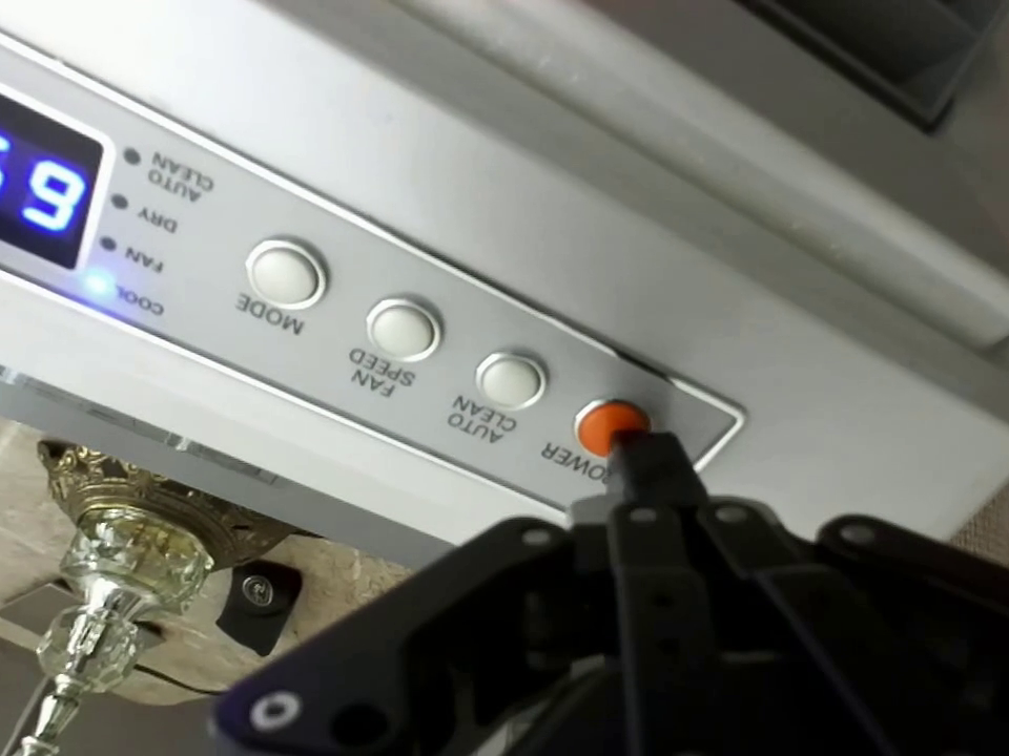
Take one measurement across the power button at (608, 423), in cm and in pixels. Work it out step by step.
Real size ≈ 1.5 cm
Opposite edges: (579, 442), (636, 406)
Size in the image = √((636 − 579)² + (442 − 406)²) = 67 px
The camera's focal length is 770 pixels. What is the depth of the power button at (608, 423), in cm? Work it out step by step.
Distance from the camera = focal length × real size ÷ size in the image = 770 × 1.5 ÷ 67 = 17.2 cm
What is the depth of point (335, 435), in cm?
17.6
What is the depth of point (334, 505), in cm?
26.8
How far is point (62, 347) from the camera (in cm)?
16.4
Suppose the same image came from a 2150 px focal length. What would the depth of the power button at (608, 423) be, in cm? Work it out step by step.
Distance from the camera = focal length × real size ÷ size in the image = 2150 × 1.5 ÷ 67 = 48.1 cm
